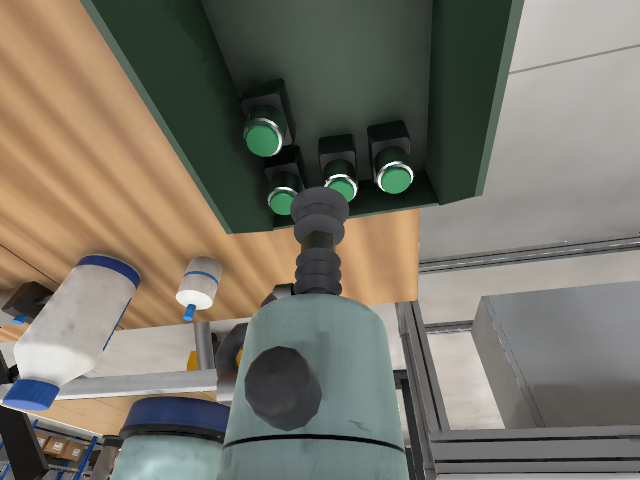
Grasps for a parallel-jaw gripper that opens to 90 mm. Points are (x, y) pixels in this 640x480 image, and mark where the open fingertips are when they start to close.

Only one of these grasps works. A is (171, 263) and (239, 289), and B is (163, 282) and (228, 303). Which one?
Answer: B

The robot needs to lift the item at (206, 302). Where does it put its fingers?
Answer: [[157, 284], [233, 301]]

